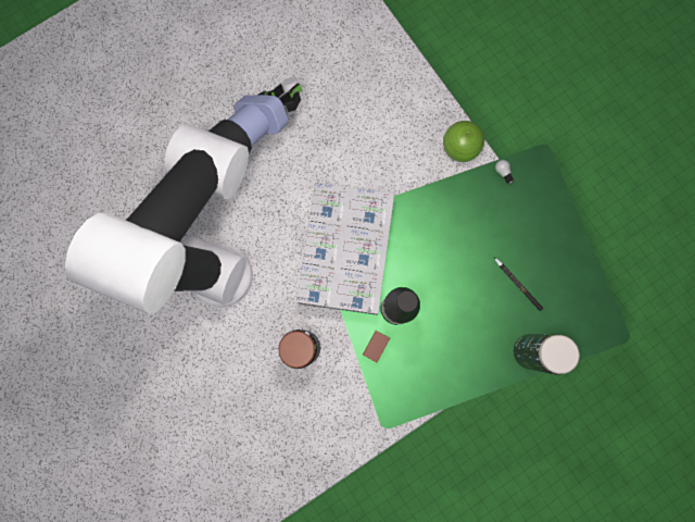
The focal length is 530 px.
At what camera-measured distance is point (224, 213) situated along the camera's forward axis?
104.7 centimetres

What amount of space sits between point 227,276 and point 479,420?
107.5 centimetres

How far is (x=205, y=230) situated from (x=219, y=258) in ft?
0.549

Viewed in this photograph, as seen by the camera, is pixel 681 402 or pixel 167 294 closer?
pixel 167 294

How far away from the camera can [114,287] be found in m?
0.594

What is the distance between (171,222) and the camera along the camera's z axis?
26.39 inches

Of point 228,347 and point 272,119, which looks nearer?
point 272,119

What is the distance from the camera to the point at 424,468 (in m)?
1.627

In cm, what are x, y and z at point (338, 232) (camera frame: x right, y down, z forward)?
(-1.7, -5.2, 97.1)

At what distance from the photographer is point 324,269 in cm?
96.2

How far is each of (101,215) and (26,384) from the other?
58.2 centimetres

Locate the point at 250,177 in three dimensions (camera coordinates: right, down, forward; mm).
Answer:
(-193, -165, 1056)

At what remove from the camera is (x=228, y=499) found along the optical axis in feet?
3.192

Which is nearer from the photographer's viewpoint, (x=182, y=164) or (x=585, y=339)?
(x=182, y=164)

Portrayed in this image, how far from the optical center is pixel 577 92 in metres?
1.783

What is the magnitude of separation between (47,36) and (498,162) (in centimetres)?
96.1

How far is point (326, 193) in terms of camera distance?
981 mm

